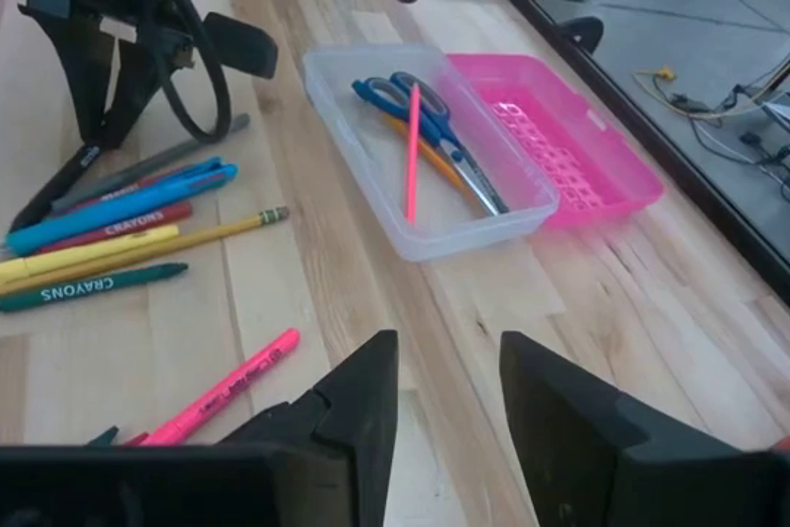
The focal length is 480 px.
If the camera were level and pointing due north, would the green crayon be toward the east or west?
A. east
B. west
B.

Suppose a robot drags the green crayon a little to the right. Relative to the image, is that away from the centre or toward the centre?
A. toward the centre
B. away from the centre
A.

